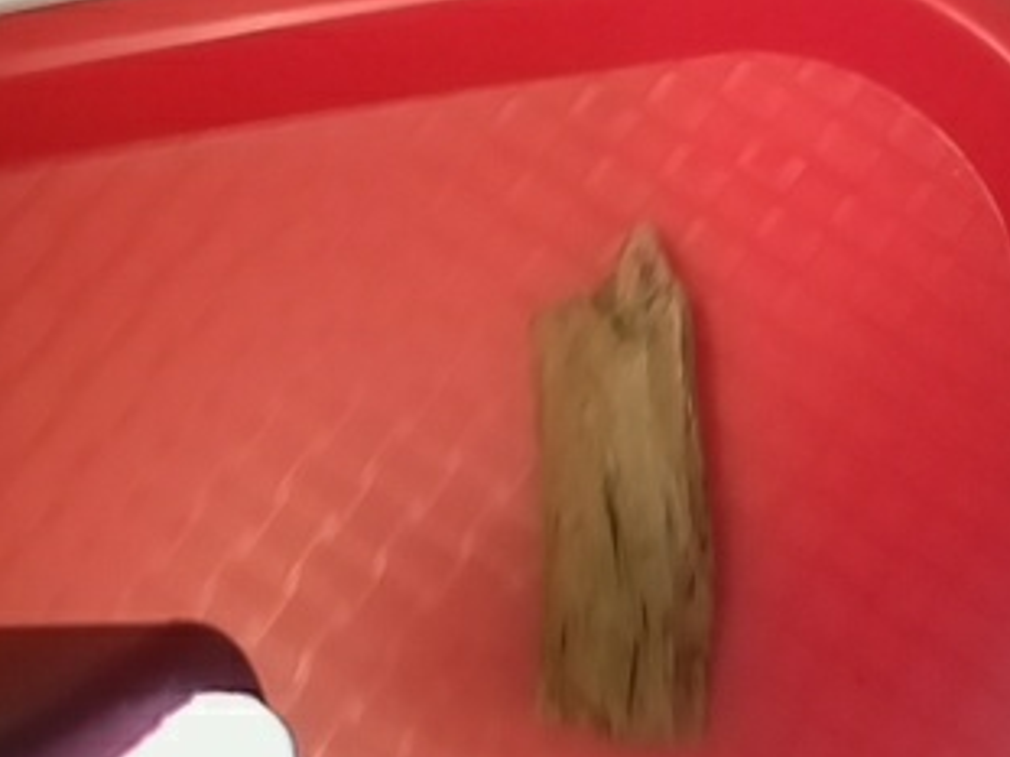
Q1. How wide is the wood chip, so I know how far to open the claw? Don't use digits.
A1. two centimetres

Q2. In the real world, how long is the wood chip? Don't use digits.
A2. six centimetres

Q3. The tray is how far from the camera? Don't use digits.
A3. fifteen centimetres

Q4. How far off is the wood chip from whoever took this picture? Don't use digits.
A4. thirteen centimetres

